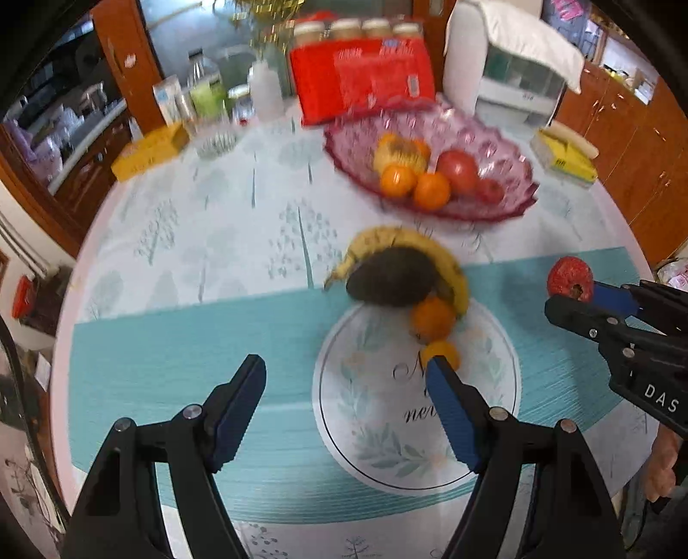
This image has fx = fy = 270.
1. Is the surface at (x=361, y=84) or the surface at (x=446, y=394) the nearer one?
That's the surface at (x=446, y=394).
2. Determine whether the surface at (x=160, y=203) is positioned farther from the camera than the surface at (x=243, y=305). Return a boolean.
true
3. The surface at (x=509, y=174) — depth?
That's 11.0 inches.
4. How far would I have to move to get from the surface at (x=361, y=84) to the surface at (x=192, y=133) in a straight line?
The distance is about 11.9 inches.
